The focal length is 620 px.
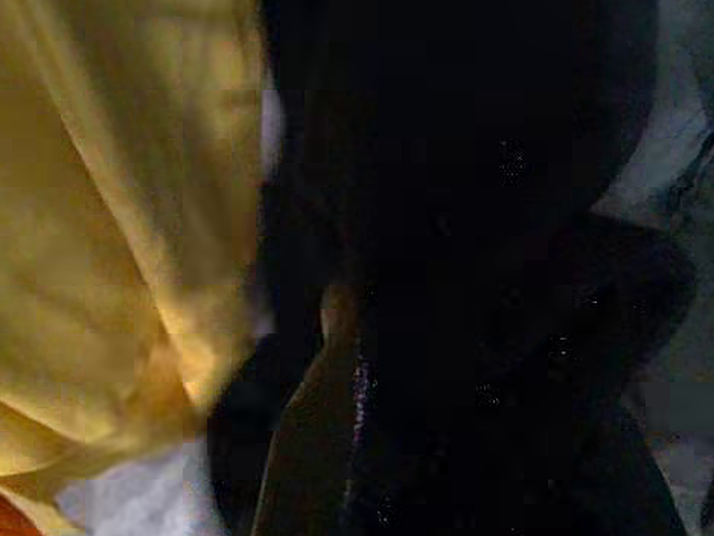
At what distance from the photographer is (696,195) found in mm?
504

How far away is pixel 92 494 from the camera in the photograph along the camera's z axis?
74.3cm

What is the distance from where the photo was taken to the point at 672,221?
54.0 cm

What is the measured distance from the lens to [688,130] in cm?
47.5

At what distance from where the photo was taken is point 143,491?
2.431 ft

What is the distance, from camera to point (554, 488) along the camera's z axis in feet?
0.190
